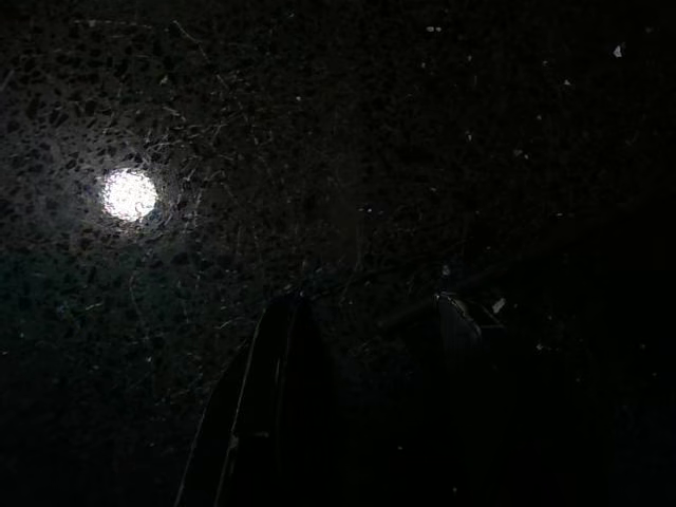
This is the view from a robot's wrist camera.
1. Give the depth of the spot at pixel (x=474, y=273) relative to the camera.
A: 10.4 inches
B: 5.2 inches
B
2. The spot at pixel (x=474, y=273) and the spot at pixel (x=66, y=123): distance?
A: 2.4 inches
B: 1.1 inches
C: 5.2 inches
C
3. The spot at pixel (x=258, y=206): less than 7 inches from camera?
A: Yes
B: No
A
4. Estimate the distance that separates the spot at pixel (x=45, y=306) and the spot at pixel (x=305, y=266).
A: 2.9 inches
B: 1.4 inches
A
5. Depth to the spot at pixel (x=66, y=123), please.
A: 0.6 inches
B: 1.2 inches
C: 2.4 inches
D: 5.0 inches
D
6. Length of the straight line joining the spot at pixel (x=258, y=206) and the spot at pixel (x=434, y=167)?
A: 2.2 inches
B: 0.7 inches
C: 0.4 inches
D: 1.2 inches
A
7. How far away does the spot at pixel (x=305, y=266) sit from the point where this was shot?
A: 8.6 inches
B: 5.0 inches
B
